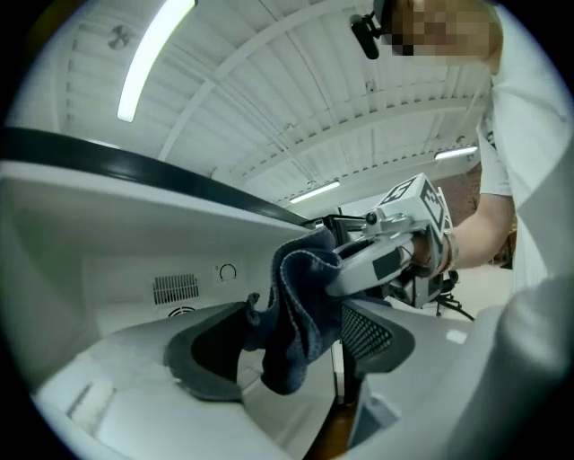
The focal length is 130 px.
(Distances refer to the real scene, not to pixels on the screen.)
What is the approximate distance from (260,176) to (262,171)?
0.845ft

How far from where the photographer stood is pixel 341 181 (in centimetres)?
311.2

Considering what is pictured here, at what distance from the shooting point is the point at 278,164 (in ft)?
7.236

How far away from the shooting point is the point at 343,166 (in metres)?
2.691

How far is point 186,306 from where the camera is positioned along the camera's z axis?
20.1 cm

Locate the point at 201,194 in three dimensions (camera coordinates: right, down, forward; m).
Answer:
(-0.069, -0.030, 0.090)

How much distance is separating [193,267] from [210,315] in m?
0.242

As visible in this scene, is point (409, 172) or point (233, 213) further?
point (409, 172)

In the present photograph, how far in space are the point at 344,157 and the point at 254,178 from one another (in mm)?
1842

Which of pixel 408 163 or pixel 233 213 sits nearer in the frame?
pixel 233 213

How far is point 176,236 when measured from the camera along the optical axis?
12.6 centimetres

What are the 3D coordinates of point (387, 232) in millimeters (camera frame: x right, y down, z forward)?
(118, -2, 147)

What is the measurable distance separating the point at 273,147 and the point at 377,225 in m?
2.356

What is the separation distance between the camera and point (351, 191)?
327.2 cm

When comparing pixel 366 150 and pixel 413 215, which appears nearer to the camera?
pixel 413 215

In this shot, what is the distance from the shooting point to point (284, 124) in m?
1.581

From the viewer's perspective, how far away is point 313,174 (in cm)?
290.0
